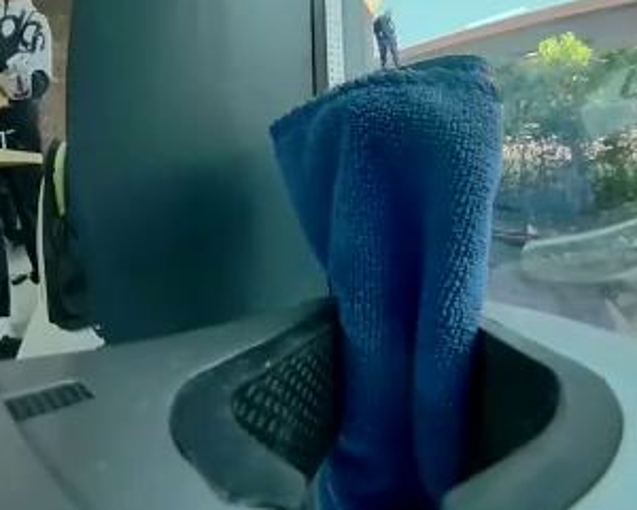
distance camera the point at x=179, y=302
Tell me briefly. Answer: Roughly 146 mm from the viewpoint.
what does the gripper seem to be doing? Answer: holding up a piece of fabric
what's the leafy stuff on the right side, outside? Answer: green bushes
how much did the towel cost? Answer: can't tell from the photo
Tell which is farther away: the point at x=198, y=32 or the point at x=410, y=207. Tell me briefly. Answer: Probably the point at x=198, y=32.
